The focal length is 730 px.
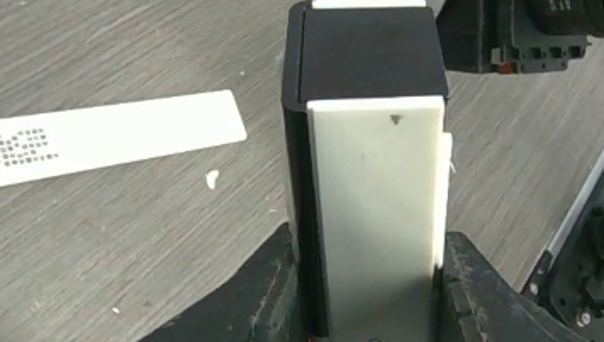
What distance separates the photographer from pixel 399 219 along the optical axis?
10.7 cm

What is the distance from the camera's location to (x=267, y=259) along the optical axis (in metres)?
0.123

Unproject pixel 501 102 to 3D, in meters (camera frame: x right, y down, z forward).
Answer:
(0.155, -0.053, 0.552)

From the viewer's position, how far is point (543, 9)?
387mm

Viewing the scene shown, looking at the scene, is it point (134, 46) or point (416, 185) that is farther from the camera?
point (134, 46)

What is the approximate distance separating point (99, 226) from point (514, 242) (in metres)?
0.294

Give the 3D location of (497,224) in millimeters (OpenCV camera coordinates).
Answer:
(138, 37, 501)

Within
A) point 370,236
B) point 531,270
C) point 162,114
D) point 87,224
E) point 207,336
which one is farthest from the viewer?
point 531,270

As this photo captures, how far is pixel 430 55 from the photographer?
0.333 ft

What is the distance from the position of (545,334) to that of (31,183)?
0.280m

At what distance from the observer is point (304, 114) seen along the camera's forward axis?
0.320ft

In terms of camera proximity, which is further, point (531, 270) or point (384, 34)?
point (531, 270)

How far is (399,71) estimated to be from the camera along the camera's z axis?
9.9cm

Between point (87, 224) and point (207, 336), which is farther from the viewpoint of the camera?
point (87, 224)

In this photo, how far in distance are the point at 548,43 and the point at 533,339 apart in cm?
36.1

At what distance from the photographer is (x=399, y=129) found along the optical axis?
0.317 feet

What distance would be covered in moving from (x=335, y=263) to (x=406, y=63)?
34mm

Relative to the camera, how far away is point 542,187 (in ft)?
1.792

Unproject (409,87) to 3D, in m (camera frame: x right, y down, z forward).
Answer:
(0.015, -0.011, 0.096)

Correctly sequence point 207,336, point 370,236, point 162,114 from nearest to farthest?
point 207,336 → point 370,236 → point 162,114

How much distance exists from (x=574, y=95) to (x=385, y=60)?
568mm

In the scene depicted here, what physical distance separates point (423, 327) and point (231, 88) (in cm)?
29.7

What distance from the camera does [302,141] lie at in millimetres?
100
